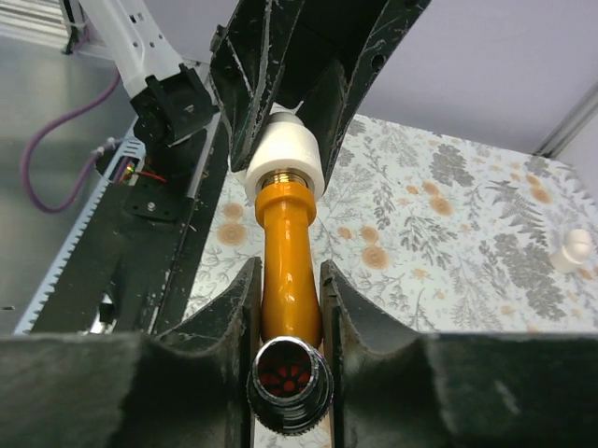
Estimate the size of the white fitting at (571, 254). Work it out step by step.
True size ~ 7.1 cm
Edge pixels: (559, 271), (587, 232)
Apparent size = sqrt((587 - 559)**2 + (271 - 232)**2) = 48 px
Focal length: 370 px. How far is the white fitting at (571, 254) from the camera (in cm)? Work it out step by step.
Depth = focal length * true size / apparent size = 370 * 7.1 / 48 = 54.7 cm
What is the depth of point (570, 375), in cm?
3.2
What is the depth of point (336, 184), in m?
0.594
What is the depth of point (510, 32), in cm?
65.9
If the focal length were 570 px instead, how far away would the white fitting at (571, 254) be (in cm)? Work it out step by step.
Depth = focal length * true size / apparent size = 570 * 7.1 / 48 = 84.3 cm
